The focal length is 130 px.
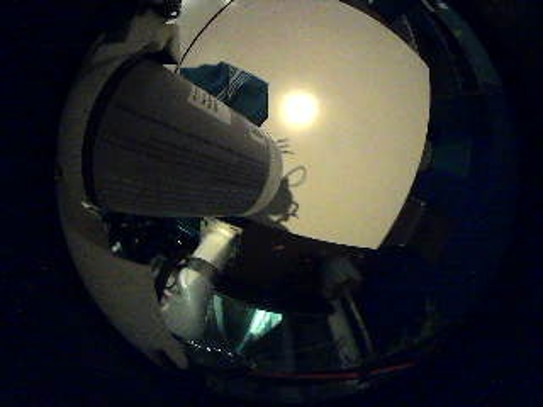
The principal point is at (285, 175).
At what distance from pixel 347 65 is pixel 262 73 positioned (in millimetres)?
225

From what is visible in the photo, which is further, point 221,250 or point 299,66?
point 221,250

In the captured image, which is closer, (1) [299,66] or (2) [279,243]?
(1) [299,66]

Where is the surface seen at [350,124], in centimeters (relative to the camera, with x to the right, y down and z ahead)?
(15.6, -11.6, 28.2)

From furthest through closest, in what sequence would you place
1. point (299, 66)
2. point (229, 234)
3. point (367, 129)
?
point (229, 234), point (367, 129), point (299, 66)

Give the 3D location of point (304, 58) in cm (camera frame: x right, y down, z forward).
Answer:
(4.3, -28.2, 24.6)

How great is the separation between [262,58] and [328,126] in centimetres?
23.7

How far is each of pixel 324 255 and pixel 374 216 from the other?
123.4 centimetres

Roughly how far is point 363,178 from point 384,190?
0.307 ft

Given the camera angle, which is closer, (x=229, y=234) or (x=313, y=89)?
(x=313, y=89)

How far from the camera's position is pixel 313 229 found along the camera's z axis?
1.067 feet

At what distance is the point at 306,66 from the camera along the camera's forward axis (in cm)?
25.1

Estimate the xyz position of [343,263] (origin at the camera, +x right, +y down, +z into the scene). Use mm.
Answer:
(625, 1024, 1130)

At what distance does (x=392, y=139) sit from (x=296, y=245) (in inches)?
49.60

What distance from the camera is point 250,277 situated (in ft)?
4.088

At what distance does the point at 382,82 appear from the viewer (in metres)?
0.263

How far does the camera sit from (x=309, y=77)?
0.843ft

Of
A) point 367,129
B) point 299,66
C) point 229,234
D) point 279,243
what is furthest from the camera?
point 279,243

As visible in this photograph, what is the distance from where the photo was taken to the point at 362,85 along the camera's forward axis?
0.265 meters

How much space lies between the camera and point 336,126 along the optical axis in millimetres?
282

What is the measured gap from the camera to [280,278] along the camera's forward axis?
126.3 centimetres

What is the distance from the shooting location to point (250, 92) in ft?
0.766

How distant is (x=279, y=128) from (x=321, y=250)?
140.7 cm
